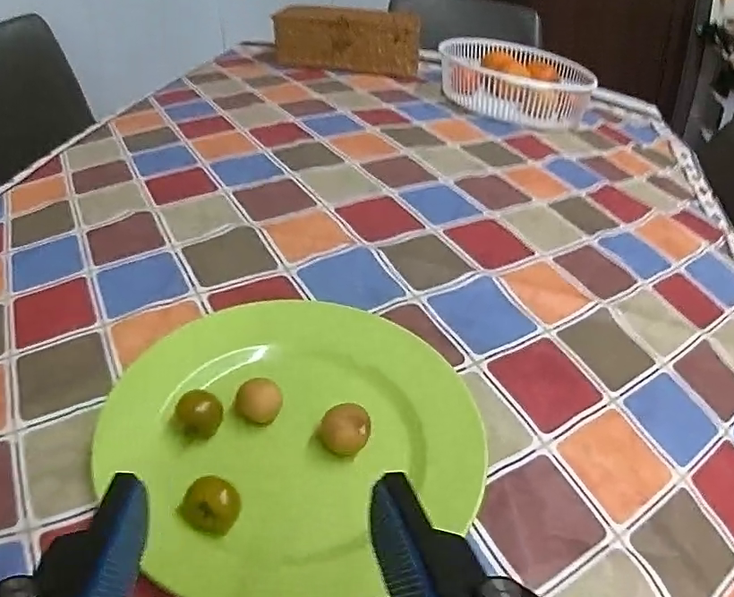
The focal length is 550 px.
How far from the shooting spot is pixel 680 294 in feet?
1.56

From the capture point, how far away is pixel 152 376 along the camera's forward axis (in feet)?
1.04

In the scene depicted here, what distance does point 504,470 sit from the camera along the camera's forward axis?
311 millimetres

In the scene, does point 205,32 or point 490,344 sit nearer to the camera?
point 490,344

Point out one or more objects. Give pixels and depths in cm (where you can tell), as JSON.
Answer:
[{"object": "green plate", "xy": [439, 437], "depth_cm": 30.8}, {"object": "wicker box", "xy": [345, 40], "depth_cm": 88.0}, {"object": "white wire basket", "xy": [517, 81]}]

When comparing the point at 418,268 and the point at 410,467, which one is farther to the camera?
the point at 418,268

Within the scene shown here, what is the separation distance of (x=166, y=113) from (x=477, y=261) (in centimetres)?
50.7

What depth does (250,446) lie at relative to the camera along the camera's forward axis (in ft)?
0.99

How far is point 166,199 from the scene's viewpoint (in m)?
0.52

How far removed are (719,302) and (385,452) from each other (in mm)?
398

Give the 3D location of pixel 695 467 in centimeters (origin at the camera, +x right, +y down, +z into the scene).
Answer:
(23.4, 10.8, 32.1)

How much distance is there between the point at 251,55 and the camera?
0.99m

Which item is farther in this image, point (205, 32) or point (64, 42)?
point (205, 32)

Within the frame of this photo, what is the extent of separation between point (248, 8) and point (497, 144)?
1559 millimetres

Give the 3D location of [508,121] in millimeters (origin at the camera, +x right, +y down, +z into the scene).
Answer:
(218, -261, 777)

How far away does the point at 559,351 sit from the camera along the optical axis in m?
0.40

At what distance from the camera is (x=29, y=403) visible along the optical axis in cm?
30.8

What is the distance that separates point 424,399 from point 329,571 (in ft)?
0.41
